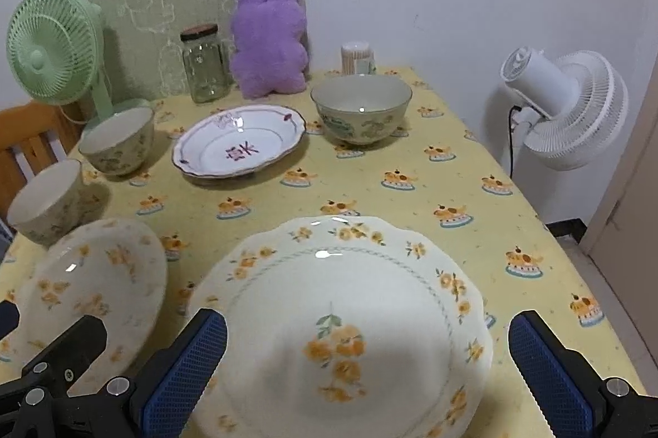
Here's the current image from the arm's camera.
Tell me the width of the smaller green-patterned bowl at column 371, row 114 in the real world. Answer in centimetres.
10.2 centimetres.
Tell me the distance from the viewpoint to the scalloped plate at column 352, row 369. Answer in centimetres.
22.2 centimetres.
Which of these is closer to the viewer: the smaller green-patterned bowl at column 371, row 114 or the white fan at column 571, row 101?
The smaller green-patterned bowl.
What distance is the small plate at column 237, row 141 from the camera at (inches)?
17.7 inches.
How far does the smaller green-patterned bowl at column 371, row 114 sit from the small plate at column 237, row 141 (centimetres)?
20.2 centimetres.
